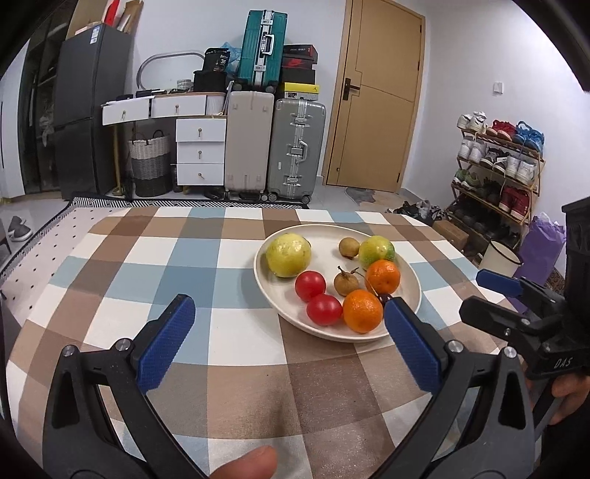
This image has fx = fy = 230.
The distance separating the surface at (224,191) and the surface at (203,200) is roughly seventeen centimetres.
The surface at (224,191) sits one hundred fifty-six centimetres from the camera.
For the surface at (450,247) versus the surface at (401,205), the deeper object is the surface at (401,205).
Looking through the camera, the surface at (330,181) is about two hundred fifteen centimetres away.
The direct distance between the surface at (401,205) and the surface at (330,181) works out to seventy-five centimetres.
The estimated depth of the surface at (272,68) from the camera is one hundred twenty-one centimetres.
From the viewpoint of this photo, the surface at (203,200) is one hundred forty-nine centimetres away.
